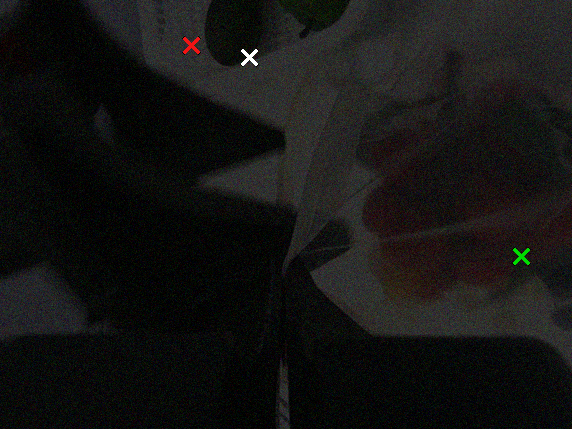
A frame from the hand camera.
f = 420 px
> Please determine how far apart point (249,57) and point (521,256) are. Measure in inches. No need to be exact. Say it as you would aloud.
thirteen inches
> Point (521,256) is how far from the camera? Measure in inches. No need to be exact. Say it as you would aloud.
eleven inches
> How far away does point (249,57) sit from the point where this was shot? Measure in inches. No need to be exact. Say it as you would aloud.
eighteen inches
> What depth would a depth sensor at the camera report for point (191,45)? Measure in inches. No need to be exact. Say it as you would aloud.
eighteen inches
